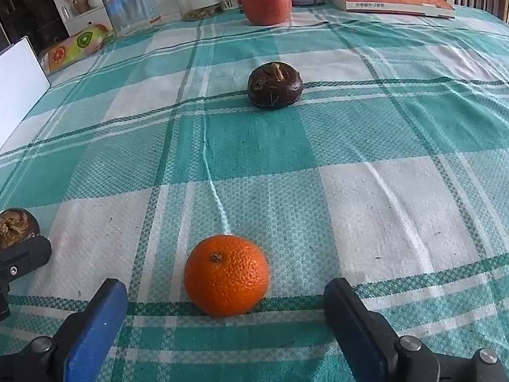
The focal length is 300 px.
The span of the orange from edge to edge is 35 millimetres.
Between the orange and the red apple, the object deeper in the scene is the red apple.
